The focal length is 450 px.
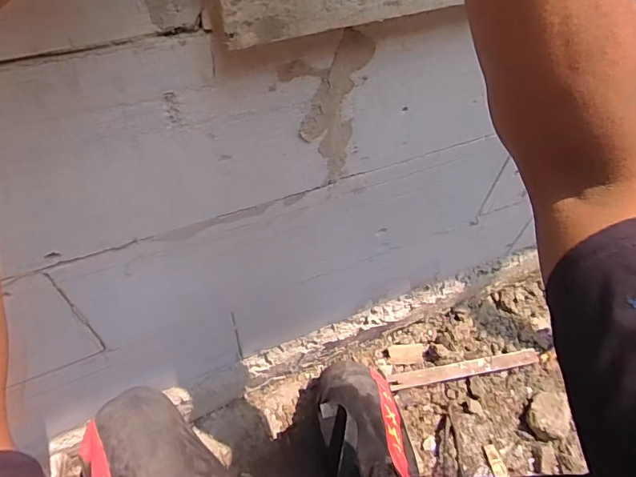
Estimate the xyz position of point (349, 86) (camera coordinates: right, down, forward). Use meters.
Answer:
(0.030, -0.142, 0.417)

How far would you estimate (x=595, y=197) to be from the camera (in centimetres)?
26.3

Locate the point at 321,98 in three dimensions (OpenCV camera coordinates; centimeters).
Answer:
(0.3, -12.9, 41.1)

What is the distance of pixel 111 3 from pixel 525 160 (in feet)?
0.937

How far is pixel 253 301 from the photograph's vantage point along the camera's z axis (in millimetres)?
737

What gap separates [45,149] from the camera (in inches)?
13.39

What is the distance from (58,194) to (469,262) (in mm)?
754

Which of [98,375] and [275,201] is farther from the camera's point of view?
[98,375]

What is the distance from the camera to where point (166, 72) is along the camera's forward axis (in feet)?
1.092

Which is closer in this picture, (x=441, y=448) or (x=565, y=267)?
(x=565, y=267)

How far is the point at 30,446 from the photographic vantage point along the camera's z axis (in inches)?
27.13

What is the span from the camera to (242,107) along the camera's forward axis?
386mm

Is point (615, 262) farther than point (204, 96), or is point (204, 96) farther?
point (204, 96)

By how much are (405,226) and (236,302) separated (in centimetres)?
29.9

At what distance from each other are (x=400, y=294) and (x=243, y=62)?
602mm

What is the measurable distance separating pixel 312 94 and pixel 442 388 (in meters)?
0.791

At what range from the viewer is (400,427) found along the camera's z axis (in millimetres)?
740

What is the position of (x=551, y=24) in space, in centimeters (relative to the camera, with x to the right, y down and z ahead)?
(11.6, -10.6, 22.2)

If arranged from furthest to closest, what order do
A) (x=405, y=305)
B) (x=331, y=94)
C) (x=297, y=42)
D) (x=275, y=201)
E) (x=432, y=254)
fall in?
(x=405, y=305) → (x=432, y=254) → (x=275, y=201) → (x=331, y=94) → (x=297, y=42)

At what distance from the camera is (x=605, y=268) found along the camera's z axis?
0.244 metres

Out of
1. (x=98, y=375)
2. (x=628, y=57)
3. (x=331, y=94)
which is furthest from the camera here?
(x=98, y=375)

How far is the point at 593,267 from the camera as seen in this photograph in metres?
0.249

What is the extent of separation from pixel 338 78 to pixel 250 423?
0.732 m
